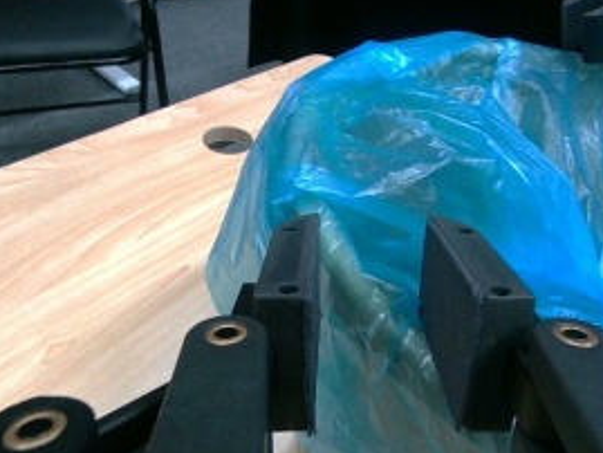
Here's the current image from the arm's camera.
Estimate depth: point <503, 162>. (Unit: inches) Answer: Close to 6.1in.
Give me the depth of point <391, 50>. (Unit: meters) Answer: Looks like 0.203m.
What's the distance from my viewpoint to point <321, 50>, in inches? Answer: 62.1in from the camera.
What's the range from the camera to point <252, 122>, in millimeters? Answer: Around 528mm.
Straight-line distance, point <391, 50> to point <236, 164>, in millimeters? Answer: Best guess: 284mm.
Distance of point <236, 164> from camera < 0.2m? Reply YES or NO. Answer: NO
